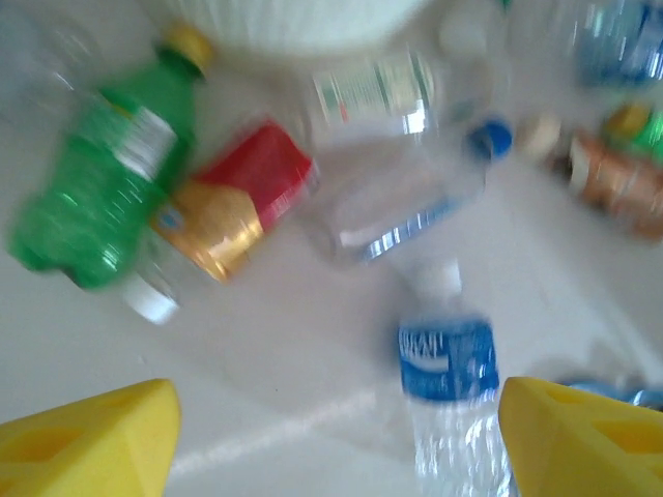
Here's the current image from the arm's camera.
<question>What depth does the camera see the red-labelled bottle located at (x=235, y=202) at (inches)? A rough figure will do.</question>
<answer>9</answer>
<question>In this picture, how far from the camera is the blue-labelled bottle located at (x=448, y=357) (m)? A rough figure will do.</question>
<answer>0.25</answer>
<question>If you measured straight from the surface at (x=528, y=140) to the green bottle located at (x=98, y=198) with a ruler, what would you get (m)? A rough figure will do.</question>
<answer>0.31</answer>
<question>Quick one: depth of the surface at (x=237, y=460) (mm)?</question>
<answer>272</answer>
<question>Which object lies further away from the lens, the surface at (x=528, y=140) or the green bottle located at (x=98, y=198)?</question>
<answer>surface at (x=528, y=140)</answer>
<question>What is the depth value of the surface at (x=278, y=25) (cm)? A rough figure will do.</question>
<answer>21</answer>
